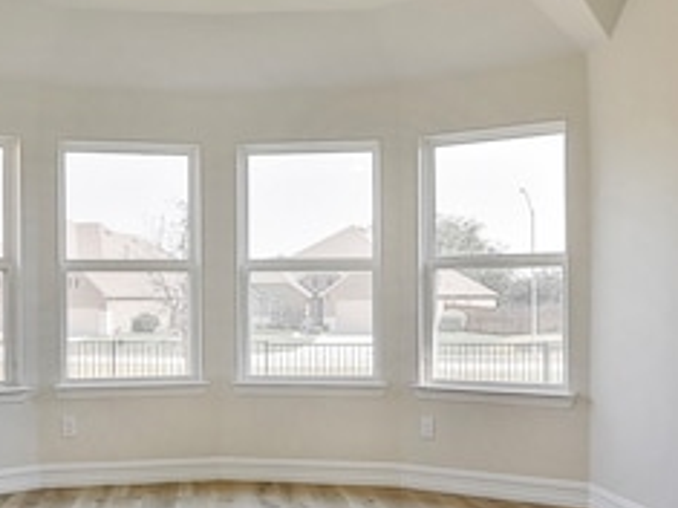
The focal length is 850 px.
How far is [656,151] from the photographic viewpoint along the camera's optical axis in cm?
420

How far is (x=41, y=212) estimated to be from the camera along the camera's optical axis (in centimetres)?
487

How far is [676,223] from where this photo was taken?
403cm

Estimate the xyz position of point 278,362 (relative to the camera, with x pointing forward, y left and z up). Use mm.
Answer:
(5278, 402, -685)

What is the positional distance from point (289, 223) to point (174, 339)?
102 cm

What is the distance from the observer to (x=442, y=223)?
5.21 meters

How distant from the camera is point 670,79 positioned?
409cm

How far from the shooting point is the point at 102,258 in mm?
5072

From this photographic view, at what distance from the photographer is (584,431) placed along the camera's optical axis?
4.77 m

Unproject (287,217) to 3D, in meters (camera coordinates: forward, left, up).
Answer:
(5.33, 0.35, 0.22)

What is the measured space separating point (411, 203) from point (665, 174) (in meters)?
1.50

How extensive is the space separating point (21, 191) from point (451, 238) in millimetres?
2551

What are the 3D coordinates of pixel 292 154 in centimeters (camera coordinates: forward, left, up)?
(537, 32, 61)

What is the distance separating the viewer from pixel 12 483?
467cm

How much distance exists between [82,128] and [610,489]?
3.54 metres

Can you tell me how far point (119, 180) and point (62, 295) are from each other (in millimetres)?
803

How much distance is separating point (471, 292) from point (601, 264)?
749 millimetres

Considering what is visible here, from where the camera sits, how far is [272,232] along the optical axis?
5.33 m
